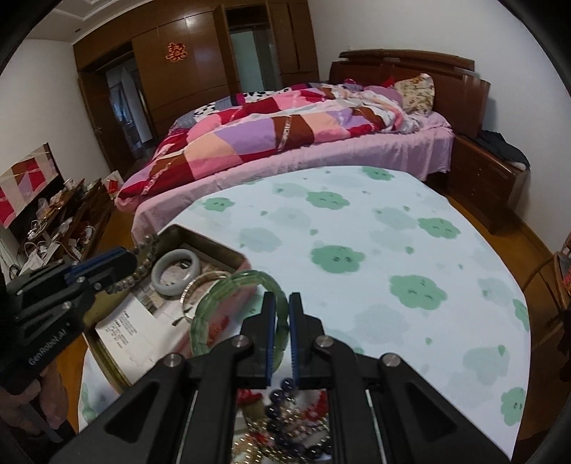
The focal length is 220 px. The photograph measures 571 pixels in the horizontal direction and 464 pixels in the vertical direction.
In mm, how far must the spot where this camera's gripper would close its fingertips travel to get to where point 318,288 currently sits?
115

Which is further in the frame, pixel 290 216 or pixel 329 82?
pixel 329 82

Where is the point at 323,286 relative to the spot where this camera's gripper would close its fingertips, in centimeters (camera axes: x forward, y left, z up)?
(10.8, -4.8, -1.1)

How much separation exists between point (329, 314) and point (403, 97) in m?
1.676

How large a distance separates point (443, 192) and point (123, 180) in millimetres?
3849

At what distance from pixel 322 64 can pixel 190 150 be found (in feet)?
9.995

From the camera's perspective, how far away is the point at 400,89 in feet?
3.777

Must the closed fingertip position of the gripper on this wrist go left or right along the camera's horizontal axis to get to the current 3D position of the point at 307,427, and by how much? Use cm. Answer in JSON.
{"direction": "right", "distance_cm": 2.2}

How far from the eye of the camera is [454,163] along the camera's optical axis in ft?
3.398

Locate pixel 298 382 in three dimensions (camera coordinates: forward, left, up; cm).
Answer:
(6.5, -0.7, -4.8)

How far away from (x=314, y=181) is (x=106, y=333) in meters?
0.408

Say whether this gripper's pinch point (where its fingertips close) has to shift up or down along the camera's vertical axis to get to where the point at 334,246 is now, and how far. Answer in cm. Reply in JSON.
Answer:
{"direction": "up", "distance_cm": 3.3}

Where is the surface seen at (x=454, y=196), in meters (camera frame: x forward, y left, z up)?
(1.147, -1.243, 0.333)

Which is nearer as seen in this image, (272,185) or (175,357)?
(175,357)

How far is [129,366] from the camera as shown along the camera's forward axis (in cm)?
17.5

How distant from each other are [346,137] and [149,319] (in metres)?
1.049

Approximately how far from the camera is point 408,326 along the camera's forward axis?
18.1cm

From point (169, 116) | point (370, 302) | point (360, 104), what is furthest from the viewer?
point (169, 116)

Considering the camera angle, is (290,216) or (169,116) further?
(169,116)

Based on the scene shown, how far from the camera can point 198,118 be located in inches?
55.49

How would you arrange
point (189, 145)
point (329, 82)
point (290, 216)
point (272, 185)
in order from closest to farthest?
point (290, 216), point (272, 185), point (189, 145), point (329, 82)

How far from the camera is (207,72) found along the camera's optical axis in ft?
7.341

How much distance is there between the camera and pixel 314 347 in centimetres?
7.6

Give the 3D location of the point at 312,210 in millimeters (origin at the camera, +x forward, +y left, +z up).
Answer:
(329, -52, 51)

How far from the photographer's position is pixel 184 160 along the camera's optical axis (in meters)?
0.807

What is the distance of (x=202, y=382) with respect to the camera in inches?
2.20

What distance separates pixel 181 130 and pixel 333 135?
109.8 centimetres
